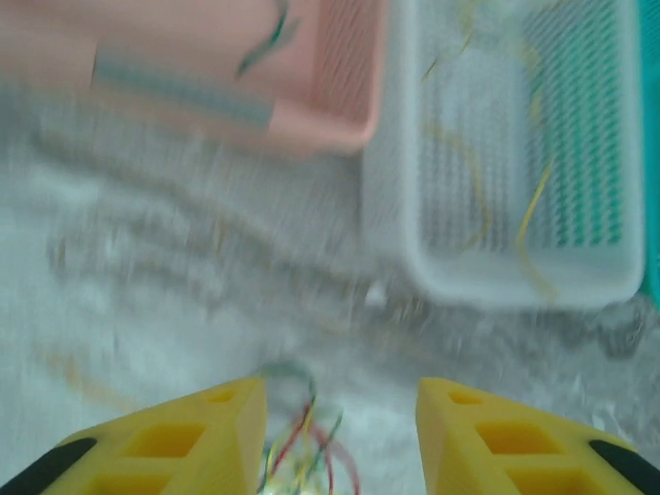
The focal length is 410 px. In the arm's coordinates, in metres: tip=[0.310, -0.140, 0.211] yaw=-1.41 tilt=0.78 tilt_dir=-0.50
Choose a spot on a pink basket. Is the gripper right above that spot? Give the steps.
Pink basket: at (127, 62)
Spot straight below the gripper: (185, 339)
Offset right in the image ≈ -0.047 m
Offset up in the image ≈ 0.127 m
Image right, in the arm's axes = (cos(yaw), sin(yaw)) = (cos(-1.41), sin(-1.41)) = (0.160, -0.987)
Image up, in the arm's axes = (-sin(yaw), cos(yaw)) = (0.987, 0.160)
Move = offset right · image right + offset up · image up = -0.047 · (0.160, -0.987) + 0.127 · (0.987, 0.160) = (0.118, 0.067) m
Goal = tip + move = (0.310, -0.140) + (0.118, 0.067) = (0.428, -0.073) m
Length of the move = √(0.118² + 0.067²) = 0.136 m
Lined up (within 0.02 m)? 0.136 ≥ 0.02, so no
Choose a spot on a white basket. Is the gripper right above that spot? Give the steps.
White basket: at (564, 113)
Spot straight below the gripper: (185, 339)
Offset right in the image ≈ 0.333 m
Offset up in the image ≈ 0.207 m
Image right, in the arm's axes = (cos(yaw), sin(yaw)) = (cos(-1.41), sin(-1.41)) = (0.160, -0.987)
Image up, in the arm's axes = (-sin(yaw), cos(yaw)) = (0.987, 0.160)
Move = offset right · image right + offset up · image up = 0.333 · (0.160, -0.987) + 0.207 · (0.987, 0.160) = (0.258, -0.296) m
Goal = tip + move = (0.310, -0.140) + (0.258, -0.296) = (0.568, -0.436) m
Length of the move = √(0.258² + (-0.296)²) = 0.393 m
Lined up (within 0.02 m)? 0.393 ≥ 0.02, so no
